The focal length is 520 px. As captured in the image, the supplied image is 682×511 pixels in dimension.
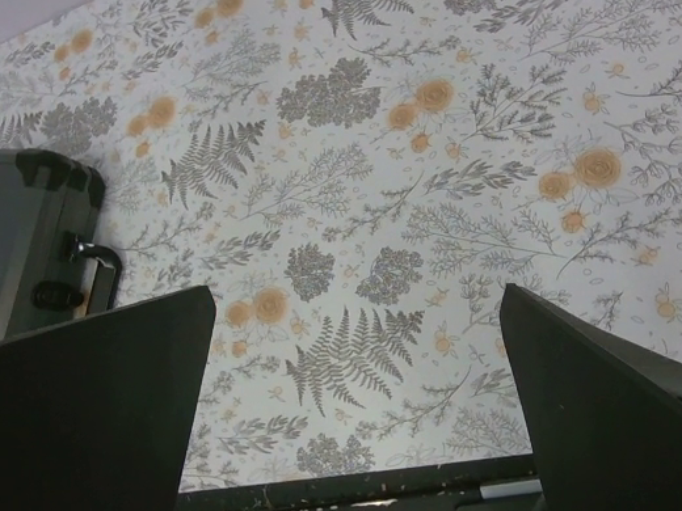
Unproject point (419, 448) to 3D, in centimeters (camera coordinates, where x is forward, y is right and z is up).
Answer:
(48.0, 7.3, -18.0)

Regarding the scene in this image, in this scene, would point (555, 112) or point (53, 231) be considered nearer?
point (555, 112)

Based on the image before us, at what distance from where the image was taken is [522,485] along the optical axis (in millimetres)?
440

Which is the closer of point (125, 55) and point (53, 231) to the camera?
point (53, 231)

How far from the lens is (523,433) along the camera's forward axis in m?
0.448

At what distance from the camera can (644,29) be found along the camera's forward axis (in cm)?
47.3

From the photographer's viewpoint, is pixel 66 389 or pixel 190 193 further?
pixel 190 193

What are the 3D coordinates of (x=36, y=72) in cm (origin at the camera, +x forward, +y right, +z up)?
(79.8, -47.0, 28.3)

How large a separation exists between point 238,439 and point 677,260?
458mm

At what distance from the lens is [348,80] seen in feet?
1.922

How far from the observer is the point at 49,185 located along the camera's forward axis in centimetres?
60.9

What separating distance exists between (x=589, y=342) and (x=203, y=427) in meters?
0.540

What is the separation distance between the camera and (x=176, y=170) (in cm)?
65.4

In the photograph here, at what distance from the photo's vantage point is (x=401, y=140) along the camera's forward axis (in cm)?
54.6

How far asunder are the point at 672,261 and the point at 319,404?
0.353 metres

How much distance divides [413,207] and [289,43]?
27.3 cm

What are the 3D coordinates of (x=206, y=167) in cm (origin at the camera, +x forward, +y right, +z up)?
(63.8, -16.5, 10.9)

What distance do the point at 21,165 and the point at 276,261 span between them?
32.7cm

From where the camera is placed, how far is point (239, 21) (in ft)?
2.181

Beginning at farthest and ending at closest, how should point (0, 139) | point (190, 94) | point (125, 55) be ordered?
point (0, 139) > point (125, 55) > point (190, 94)

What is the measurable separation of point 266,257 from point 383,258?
0.449 feet

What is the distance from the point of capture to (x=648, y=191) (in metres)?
0.446

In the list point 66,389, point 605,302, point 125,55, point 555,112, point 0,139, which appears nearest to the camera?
point 66,389
